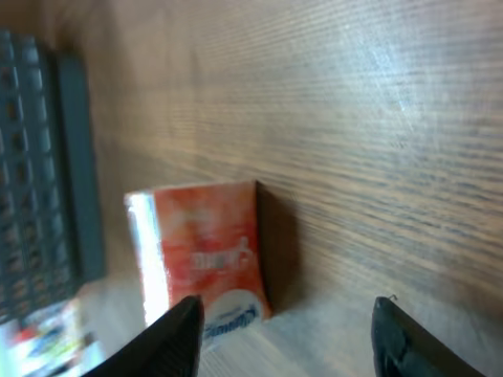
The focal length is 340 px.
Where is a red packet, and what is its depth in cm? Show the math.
Pixel: (193, 225)
Endpoints: (189, 186), (208, 343)
Apparent span = √((208 − 189)² + (343 − 186)²) = 158 px
Physical span ≈ 6.6 cm
Distance = focal length × physical span / apparent span = 340 × 6.6 / 158 = 14.2 cm
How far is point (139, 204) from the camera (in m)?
0.14
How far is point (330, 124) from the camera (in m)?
0.12
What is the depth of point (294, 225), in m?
0.15
